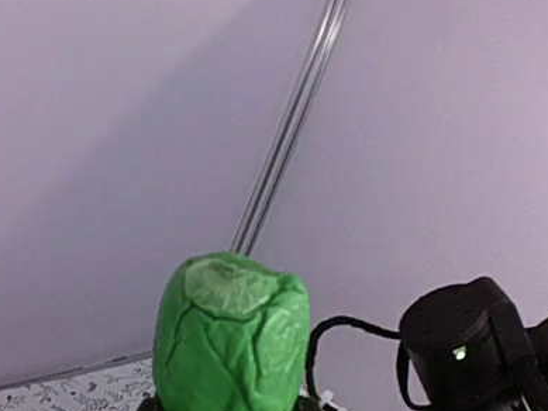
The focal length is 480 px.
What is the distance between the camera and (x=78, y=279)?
649 millimetres

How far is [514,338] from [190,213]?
598mm

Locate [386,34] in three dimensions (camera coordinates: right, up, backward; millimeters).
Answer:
(195, 286, -764)

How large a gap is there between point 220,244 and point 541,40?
0.651 meters

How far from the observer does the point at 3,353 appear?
23.41 inches

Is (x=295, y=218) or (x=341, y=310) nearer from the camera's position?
(x=341, y=310)

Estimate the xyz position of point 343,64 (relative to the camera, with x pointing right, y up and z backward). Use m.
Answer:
(0.124, 0.247, -0.814)

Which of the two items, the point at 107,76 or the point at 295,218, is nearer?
the point at 107,76

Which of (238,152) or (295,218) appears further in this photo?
(295,218)

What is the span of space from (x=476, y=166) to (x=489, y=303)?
479 millimetres

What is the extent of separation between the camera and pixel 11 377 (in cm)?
62.6

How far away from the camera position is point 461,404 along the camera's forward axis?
0.258 m

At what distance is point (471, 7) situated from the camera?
0.677m

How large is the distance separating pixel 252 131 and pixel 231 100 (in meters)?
0.089

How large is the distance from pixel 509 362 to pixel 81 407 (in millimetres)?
617

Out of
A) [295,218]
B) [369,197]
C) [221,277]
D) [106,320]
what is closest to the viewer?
[221,277]

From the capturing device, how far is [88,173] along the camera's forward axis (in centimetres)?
57.9

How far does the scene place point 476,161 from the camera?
686mm

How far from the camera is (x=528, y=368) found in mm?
254

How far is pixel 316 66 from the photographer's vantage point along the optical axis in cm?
82.7

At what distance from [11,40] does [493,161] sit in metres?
0.657

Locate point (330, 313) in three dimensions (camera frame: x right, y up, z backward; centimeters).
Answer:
(10.1, -19.0, -83.3)

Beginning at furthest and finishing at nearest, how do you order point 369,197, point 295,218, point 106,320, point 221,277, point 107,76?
point 295,218
point 369,197
point 106,320
point 107,76
point 221,277
